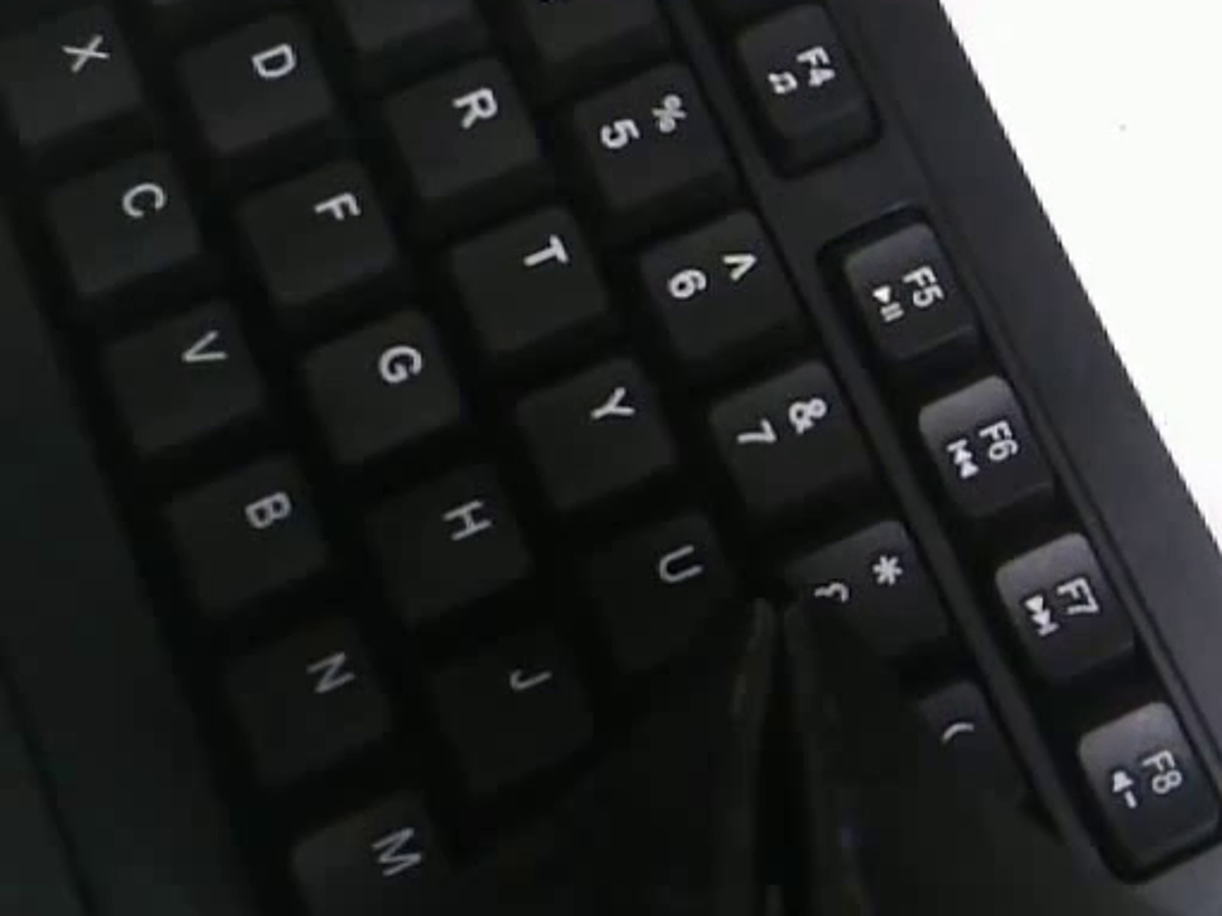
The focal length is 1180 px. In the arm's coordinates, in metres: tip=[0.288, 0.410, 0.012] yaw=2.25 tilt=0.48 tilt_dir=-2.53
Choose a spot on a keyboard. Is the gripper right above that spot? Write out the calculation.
Keyboard: at (512, 297)
Where the gripper would land: (776, 741)
Gap right in the picture ≈ -0.030 m
Gap up in the picture ≈ 0.047 m
Picture right, in the arm's axes = (cos(yaw), sin(yaw)) = (cos(2.25), sin(2.25)) = (-0.628, 0.778)
Picture up, in the arm's axes = (-sin(yaw), cos(yaw)) = (-0.778, -0.628)
Move = gap right · picture right + gap up · picture up = -0.030 · (-0.628, 0.778) + 0.047 · (-0.778, -0.628) = (-0.018, -0.053) m
Target = tip + move = (0.288, 0.410) + (-0.018, -0.053) = (0.270, 0.357) m
Distance to move = √((-0.018)² + (-0.053)²) = 0.056 m
Lined up (within 0.02 m)? 0.056 ≥ 0.02, so no
